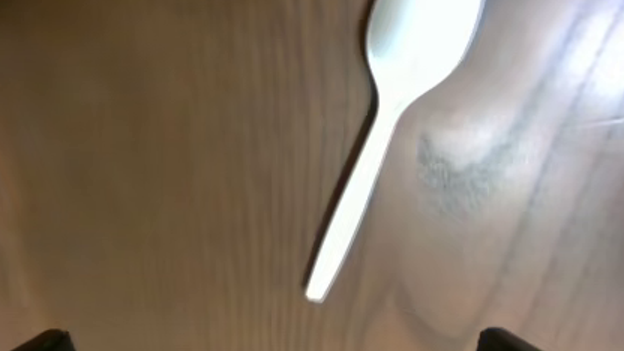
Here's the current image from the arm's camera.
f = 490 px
The scene depth at the spot at pixel (x=380, y=209) is 218 mm.
The camera sees the spot at pixel (x=315, y=177) at a depth of 210 mm.
Relative to the camera, the spot at pixel (x=0, y=216) sits at a depth of 215 mm.
Of the spot at pixel (x=200, y=47) and the spot at pixel (x=105, y=260), the lower depth value goes to the spot at pixel (x=200, y=47).
Measured from the camera, the spot at pixel (x=501, y=246) is 229 mm away.
Relative to the camera, the spot at pixel (x=323, y=321) sits at a depth of 248 mm.
The spot at pixel (x=315, y=177) and the spot at pixel (x=0, y=216) sit about 149 mm from each other.
